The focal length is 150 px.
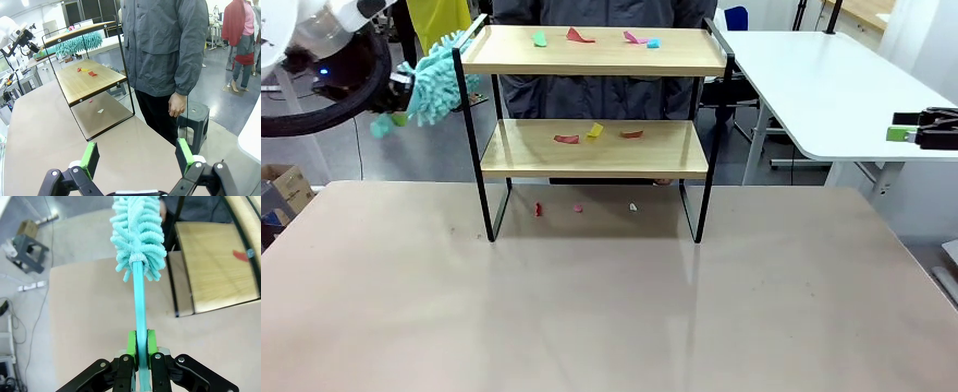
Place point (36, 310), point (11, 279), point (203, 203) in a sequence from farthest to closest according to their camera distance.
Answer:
point (36, 310), point (11, 279), point (203, 203)

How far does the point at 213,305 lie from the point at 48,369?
5.316 ft

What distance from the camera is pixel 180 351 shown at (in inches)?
15.32

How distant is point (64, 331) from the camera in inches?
16.68

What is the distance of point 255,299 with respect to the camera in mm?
242

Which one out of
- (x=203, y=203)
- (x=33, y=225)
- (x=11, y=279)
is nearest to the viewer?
(x=203, y=203)

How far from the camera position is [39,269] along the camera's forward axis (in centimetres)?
142.5

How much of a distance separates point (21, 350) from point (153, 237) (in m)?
1.878

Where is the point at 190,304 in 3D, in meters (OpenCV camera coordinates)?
(0.172, 0.023, 0.412)

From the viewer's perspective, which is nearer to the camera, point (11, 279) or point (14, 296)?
point (11, 279)

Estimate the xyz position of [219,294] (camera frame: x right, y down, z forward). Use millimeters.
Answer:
(169, -4, 252)

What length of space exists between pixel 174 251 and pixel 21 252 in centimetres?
140.8

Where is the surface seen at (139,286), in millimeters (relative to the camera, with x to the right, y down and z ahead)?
(7, -9, 134)

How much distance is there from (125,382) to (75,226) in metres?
1.882

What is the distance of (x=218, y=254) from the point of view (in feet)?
0.878

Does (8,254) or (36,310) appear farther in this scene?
(36,310)

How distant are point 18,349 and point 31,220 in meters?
1.792

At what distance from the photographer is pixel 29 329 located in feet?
4.415

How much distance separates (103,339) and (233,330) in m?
0.405

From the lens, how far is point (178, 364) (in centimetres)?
9.2

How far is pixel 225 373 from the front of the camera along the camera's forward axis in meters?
0.361

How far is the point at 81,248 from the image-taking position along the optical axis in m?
1.510

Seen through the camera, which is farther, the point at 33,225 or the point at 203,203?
the point at 33,225
